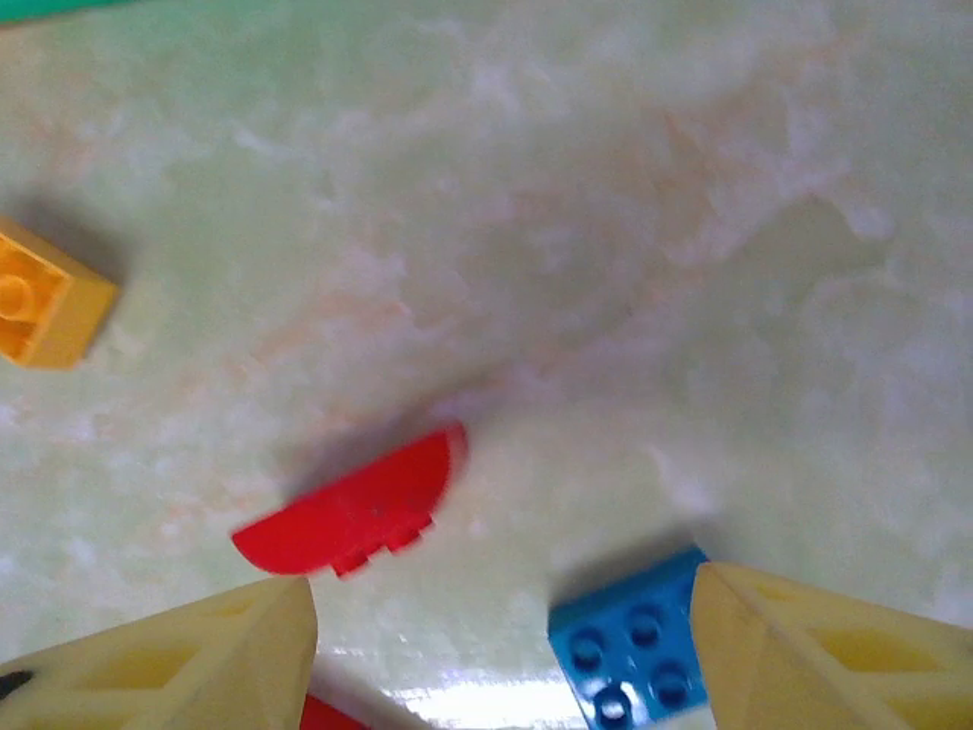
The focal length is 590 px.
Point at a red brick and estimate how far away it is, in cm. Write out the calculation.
Position in the image: (353, 510)
Edge pixels: (344, 477), (380, 551)
Apparent span = √((380 − 344)² + (551 − 477)²) = 82 px
True span ≈ 2.2 cm
Distance from the camera = focal length × true span / apparent span = 590 × 2.2 / 82 = 15.8 cm
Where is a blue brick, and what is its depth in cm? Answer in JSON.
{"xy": [631, 651], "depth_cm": 15.4}
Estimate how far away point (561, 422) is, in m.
0.177
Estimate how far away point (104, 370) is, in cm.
19.5
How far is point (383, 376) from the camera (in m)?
0.184
